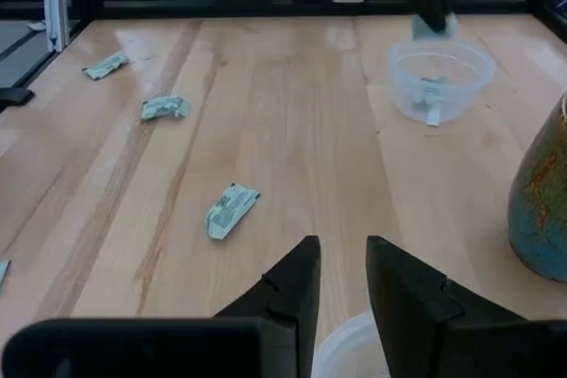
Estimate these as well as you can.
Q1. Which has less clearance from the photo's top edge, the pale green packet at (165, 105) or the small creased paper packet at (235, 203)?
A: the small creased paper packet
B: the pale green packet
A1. B

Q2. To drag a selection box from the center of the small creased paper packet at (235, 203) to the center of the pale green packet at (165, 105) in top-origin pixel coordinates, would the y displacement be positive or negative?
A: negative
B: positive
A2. A

